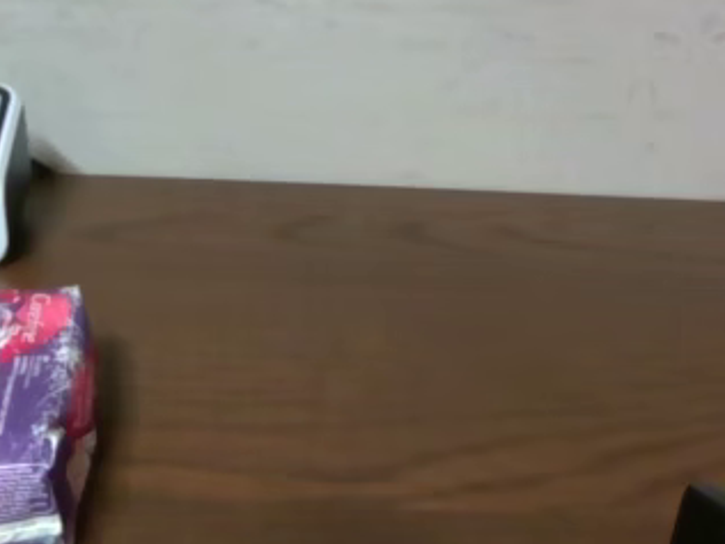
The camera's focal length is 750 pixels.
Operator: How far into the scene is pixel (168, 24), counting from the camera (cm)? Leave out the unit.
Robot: 54.8
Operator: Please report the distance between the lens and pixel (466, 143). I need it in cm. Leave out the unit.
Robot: 61.4
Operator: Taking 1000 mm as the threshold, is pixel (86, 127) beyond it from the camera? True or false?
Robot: False.
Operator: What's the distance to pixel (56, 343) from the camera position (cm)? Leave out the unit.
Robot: 30.2
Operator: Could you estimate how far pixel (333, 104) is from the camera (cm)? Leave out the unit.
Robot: 58.8
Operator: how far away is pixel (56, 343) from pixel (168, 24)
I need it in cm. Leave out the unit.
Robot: 32.7
